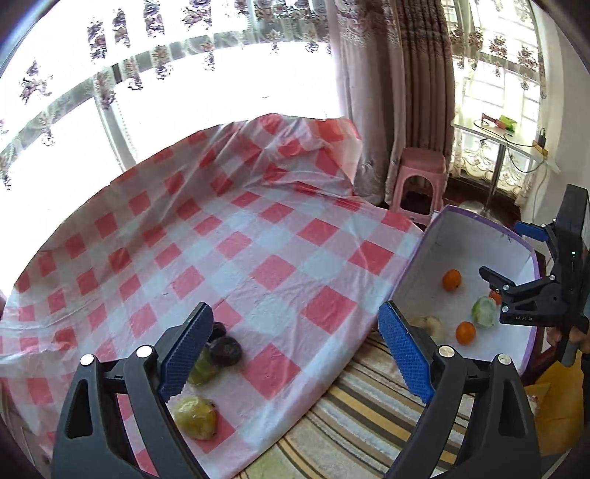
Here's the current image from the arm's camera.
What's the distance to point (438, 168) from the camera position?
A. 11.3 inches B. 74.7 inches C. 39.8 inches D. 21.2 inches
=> C
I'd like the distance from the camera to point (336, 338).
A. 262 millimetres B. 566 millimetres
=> A
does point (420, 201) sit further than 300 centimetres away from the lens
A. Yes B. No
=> B
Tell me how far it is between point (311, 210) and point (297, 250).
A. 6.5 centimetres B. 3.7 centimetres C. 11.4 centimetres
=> C
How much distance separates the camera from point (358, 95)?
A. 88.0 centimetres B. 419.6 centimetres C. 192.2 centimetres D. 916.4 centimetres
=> A
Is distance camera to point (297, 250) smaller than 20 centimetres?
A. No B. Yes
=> A
